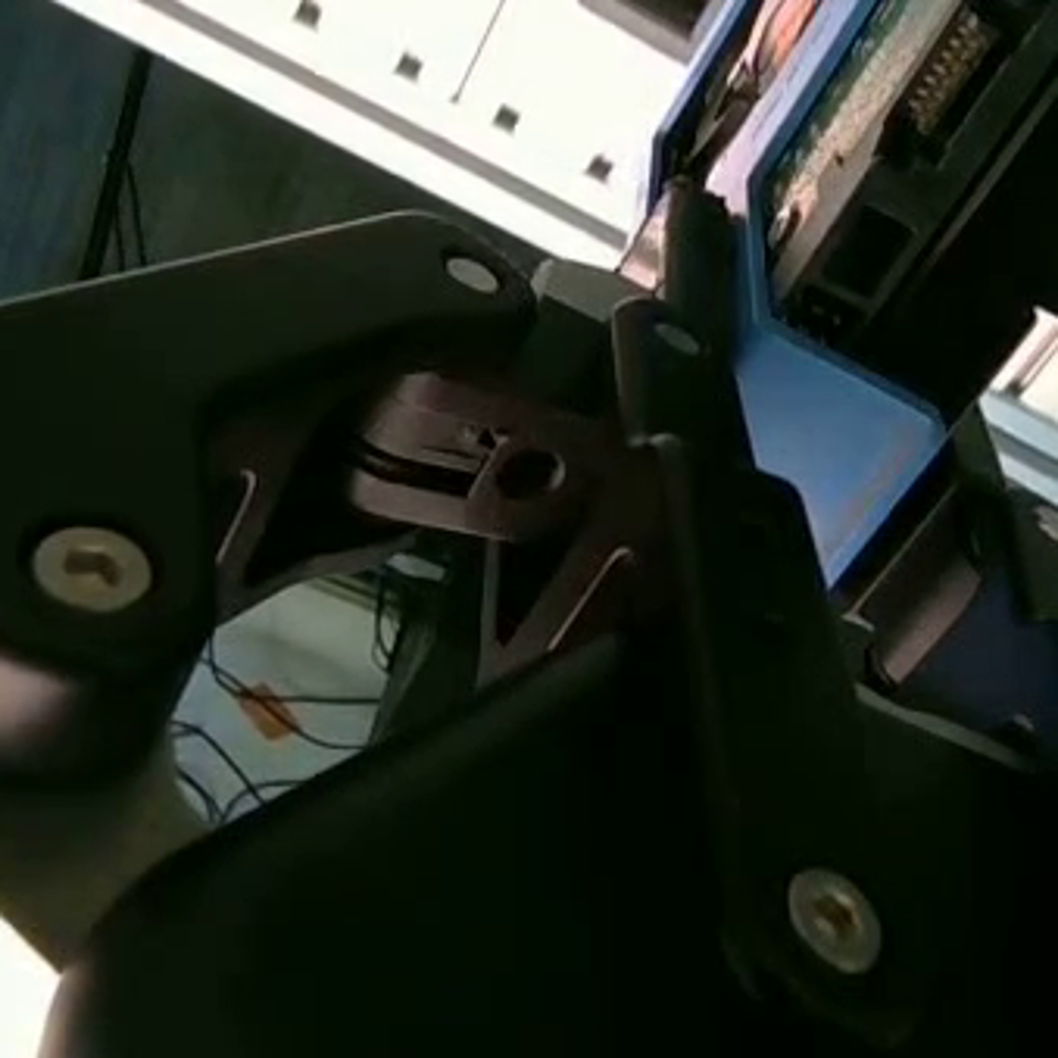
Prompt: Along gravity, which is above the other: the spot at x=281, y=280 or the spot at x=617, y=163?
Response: The spot at x=281, y=280.

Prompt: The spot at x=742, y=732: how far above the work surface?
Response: 40.4 cm.

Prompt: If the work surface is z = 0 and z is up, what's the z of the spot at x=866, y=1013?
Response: 42.0 cm.

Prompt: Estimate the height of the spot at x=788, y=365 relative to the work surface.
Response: 34.1 cm.

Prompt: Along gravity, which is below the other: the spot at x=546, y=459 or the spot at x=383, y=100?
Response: The spot at x=383, y=100.

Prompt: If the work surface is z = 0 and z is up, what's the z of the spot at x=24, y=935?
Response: 41.8 cm.

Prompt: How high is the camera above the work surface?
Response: 45.9 cm.

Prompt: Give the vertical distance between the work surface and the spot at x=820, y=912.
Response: 41.5 cm.

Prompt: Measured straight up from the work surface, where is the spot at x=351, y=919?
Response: 41.9 cm.

